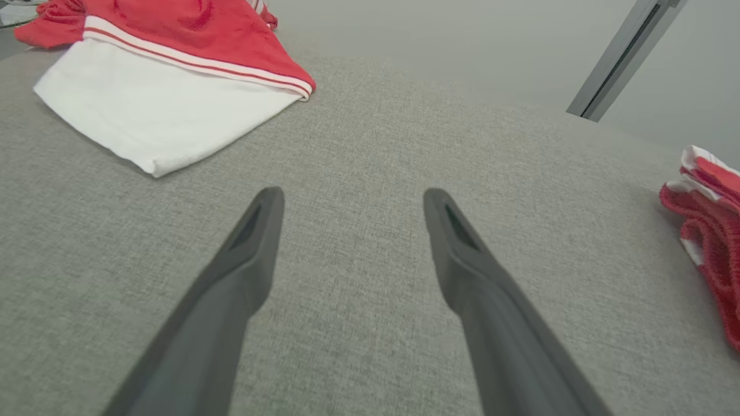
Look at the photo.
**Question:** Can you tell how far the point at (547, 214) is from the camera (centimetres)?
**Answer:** 24.2 cm.

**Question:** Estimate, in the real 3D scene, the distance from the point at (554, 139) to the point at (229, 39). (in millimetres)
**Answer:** 289 mm.

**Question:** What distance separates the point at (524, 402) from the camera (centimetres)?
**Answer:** 5.8 cm.

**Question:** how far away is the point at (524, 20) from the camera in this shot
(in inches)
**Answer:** 23.8 in.

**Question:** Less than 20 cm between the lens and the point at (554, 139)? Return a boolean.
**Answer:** False

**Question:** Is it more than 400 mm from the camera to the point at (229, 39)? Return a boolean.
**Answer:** False

